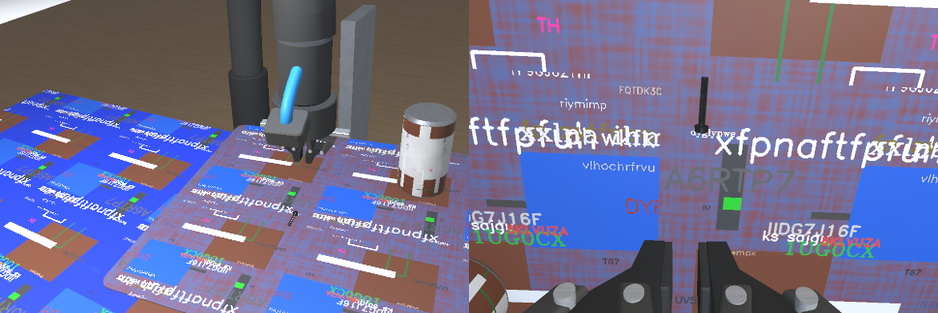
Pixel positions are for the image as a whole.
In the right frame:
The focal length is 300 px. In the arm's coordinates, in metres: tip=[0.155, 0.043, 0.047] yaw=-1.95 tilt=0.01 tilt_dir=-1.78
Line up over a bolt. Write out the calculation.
Bolt: pixel (703, 107)
Where the gripper would land: (684, 152)
Offset right in the image ~ 0.010 m
Offset up in the image ~ 0.027 m
Image right, in the arm's axes = (cos(yaw), sin(yaw)) = (cos(-1.95), sin(-1.95)) = (-0.370, -0.929)
Image up, in the arm's axes = (-sin(yaw), cos(yaw)) = (0.929, -0.370)
Move = offset right * image right + offset up * image up = 0.010 * (-0.370, -0.929) + 0.027 * (0.929, -0.370) = (0.021, -0.019) m
Target = tip + move = (0.155, 0.043) + (0.021, -0.019) = (0.176, 0.024) m
Distance to move = sqrt(0.021**2 + (-0.019)**2) = 0.028 m
Lined up before moving (within 0.02 m)? 0.028 >= 0.02, so no
